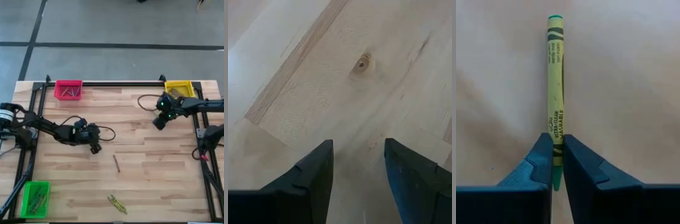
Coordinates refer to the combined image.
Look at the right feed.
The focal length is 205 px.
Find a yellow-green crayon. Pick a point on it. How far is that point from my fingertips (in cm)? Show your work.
Where the fingertips would meet: at (562, 146), depth ~ 10.9 cm
Yellow-green crayon: at (555, 81), depth ~ 10.4 cm
Forward = object depth - fingertip depth = 10.4 - 10.9 = -0.5 cm
Right of the fingertips ~ -0.4 cm
Down from the fingertips ~ -3.4 cm
Straight-line distance = sqrt(forward**2 + right**2 + down**2) = sqrt((-0.5)**2 + (-0.4)**2 + (-3.4)**2) = 3.5 cm
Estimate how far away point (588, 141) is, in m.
0.118
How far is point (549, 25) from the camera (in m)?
0.106
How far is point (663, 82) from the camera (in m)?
0.117
